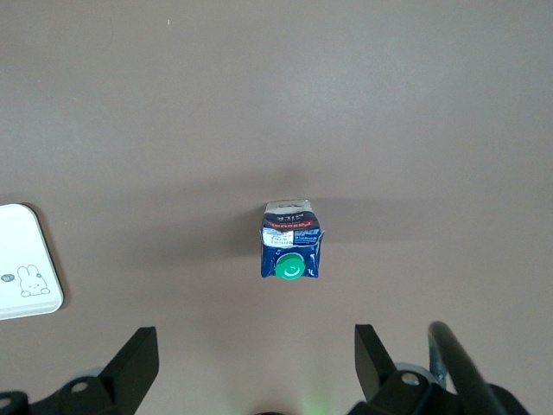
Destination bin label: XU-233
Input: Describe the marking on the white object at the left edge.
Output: It has a simple line drawing of a bunny with a small dark oval mark beside it.
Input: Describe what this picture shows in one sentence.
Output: A small dark blue carton with a green cap sits on a plain greyish surface, with part of a white rounded-corner object at the left and black gripper parts along the bottom edge.
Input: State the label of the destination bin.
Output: XU-233
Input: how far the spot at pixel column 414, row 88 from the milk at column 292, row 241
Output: around 33.7 cm
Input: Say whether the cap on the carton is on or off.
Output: The cap is on, so the carton looks closed.
